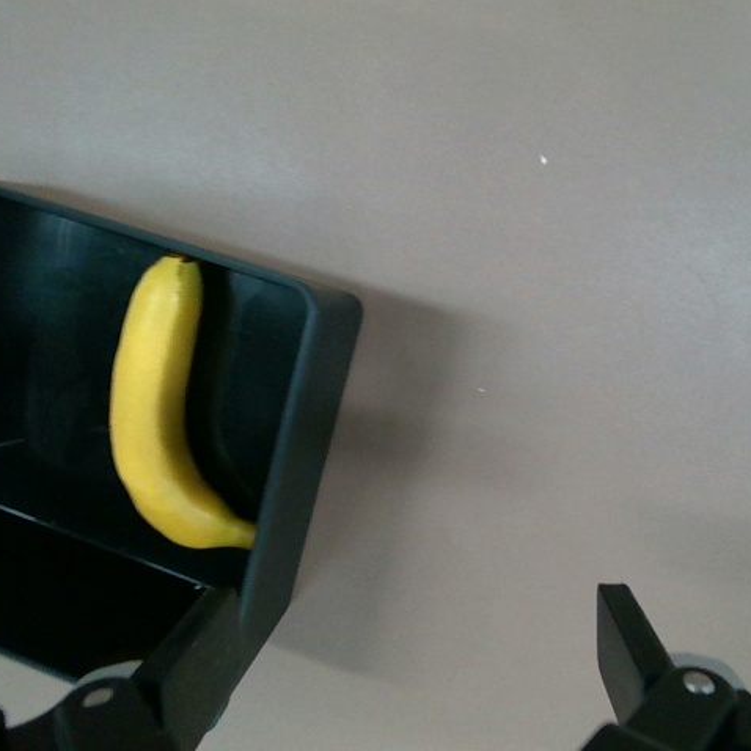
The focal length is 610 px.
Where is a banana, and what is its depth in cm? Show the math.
Position in the image: (170, 492)
Opposite edges: (139, 282), (195, 547)
Size in pixels = sqrt((195 - 139)^2 + (547 - 282)^2) = 271 px
Real size ≈ 16.3 cm
Distance from the camera = focal length * real size / size in pixels = 610 * 16.3 / 271 = 36.7 cm
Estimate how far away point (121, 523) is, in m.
0.419
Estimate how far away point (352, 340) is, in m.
0.362
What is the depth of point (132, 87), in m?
0.377
